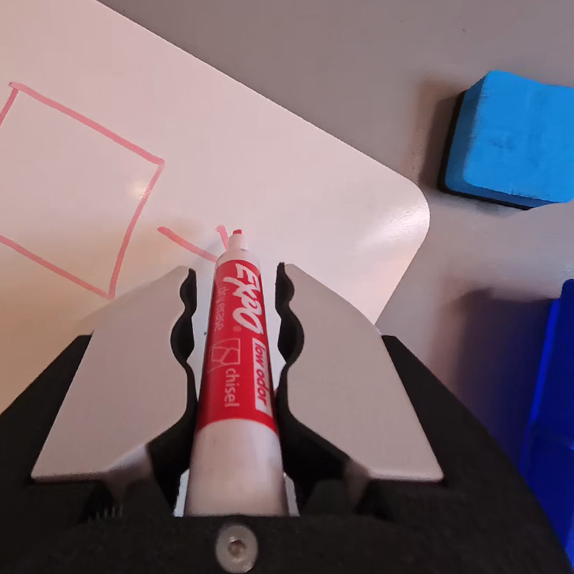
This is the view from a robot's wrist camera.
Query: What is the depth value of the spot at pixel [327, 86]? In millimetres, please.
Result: 180 mm
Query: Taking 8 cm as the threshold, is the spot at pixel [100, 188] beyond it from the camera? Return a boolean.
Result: true
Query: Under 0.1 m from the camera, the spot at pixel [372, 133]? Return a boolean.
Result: false
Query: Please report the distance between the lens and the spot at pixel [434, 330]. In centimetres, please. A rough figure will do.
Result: 19 cm
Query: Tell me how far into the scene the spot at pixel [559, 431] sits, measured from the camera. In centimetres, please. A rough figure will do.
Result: 16 cm
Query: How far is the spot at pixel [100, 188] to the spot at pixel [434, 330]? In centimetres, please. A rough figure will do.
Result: 18 cm
